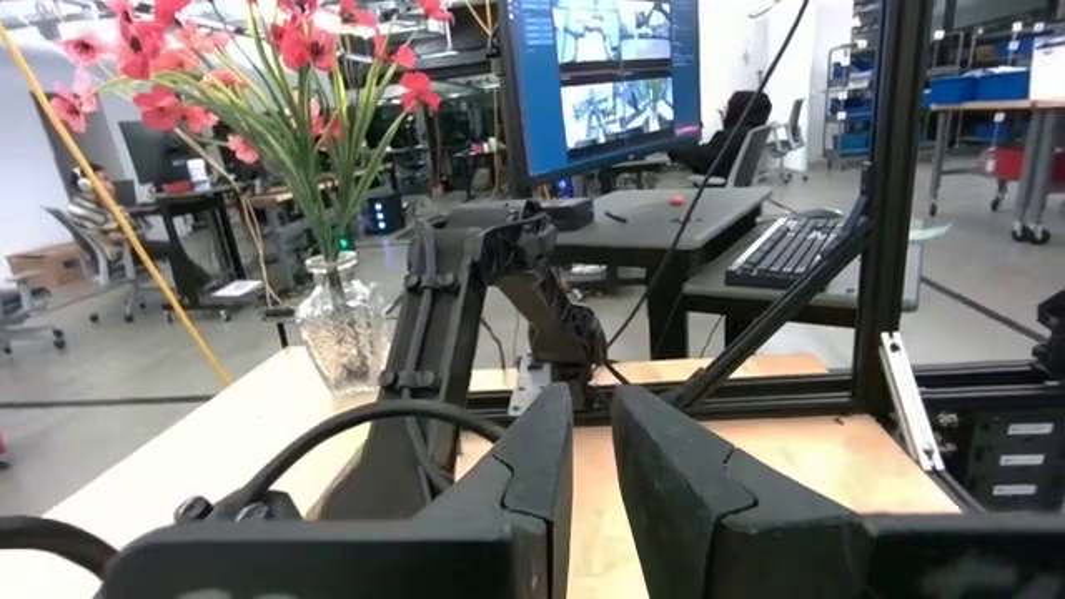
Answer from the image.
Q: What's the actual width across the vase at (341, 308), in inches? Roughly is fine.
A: 3 in
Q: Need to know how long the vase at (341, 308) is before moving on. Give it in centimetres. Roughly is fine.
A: 13 cm
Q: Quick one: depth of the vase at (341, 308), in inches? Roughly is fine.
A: 19 in
